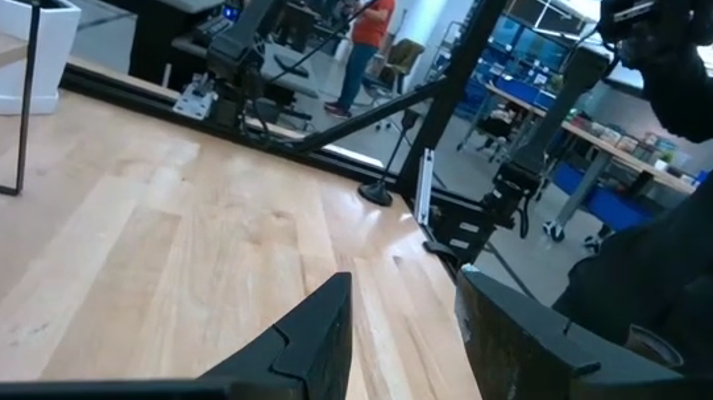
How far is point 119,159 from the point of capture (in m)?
0.543

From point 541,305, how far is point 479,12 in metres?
0.751

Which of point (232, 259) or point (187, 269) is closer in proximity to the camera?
point (187, 269)

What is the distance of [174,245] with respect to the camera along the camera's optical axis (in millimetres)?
437

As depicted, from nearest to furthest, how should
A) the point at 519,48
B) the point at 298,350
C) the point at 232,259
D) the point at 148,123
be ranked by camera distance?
the point at 298,350, the point at 232,259, the point at 148,123, the point at 519,48

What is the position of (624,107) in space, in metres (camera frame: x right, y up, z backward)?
(2.561, 0.888, -4.044)

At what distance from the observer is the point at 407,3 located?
15.487 ft

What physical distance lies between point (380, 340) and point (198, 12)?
3.086ft

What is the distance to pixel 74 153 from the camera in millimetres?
516

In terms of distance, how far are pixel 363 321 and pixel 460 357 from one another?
0.116 m

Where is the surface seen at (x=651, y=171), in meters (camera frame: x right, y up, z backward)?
(2.439, 0.233, -3.471)

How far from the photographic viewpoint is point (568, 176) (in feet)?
13.930

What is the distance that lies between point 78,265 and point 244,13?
505 mm

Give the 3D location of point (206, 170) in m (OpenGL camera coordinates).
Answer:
(-0.215, 0.042, -0.615)

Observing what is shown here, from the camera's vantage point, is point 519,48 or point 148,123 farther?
point 519,48

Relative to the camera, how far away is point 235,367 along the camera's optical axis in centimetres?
6.1

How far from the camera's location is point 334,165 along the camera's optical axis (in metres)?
0.816

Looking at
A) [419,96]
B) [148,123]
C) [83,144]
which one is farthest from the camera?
[419,96]

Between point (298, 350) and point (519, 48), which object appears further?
point (519, 48)

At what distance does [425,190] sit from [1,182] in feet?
2.028

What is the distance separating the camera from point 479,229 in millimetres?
936

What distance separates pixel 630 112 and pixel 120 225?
4.636 metres

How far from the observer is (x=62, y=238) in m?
0.382
